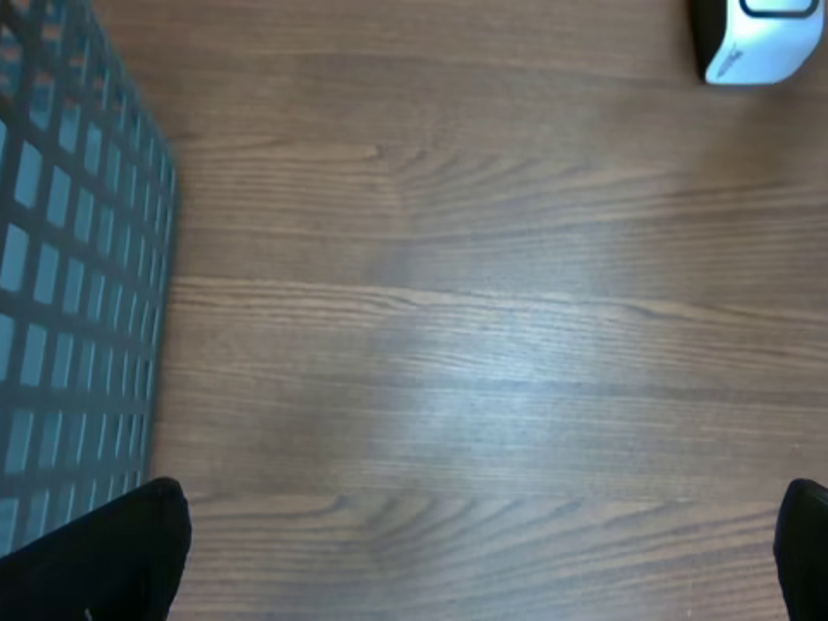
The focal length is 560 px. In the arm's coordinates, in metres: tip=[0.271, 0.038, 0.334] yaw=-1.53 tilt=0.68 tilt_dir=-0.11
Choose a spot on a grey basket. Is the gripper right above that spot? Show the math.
Grey basket: pixel (47, 173)
Spot straight below the gripper: (420, 452)
Error right in the picture ≈ -0.173 m
Error up in the picture ≈ 0.124 m
Picture right, in the arm's axes = (cos(yaw), sin(yaw)) = (cos(-1.53), sin(-1.53)) = (0.041, -0.999)
Picture up, in the arm's axes = (-sin(yaw), cos(yaw)) = (0.999, 0.041)
Move = error right × picture right + error up × picture up = -0.173 × (0.041, -0.999) + 0.124 × (0.999, 0.041) = (0.117, 0.178) m
Goal = tip + move = (0.271, 0.038) + (0.117, 0.178) = (0.388, 0.216) m
Distance to move = √(0.117² + 0.178²) = 0.213 m
Lined up (within 0.02 m)? 0.213 ≥ 0.02, so no
